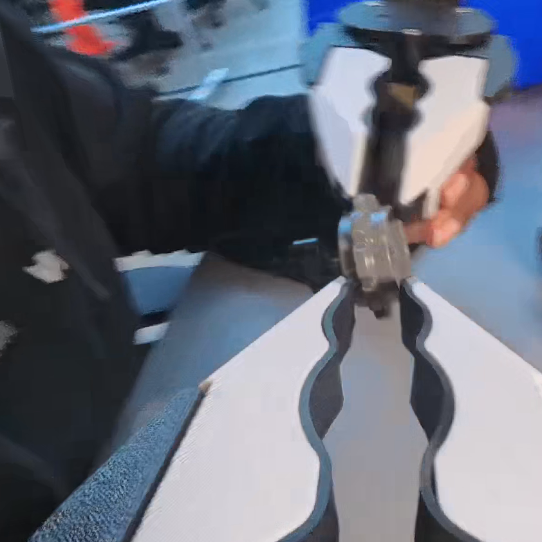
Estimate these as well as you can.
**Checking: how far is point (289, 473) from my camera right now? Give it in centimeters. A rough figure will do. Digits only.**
8

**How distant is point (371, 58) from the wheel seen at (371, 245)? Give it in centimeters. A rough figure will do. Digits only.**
12

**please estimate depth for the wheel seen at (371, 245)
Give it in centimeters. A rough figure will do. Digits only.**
14

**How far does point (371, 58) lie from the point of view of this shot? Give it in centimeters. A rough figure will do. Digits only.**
23

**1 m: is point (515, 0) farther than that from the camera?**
no

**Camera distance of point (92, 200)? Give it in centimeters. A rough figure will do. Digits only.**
41

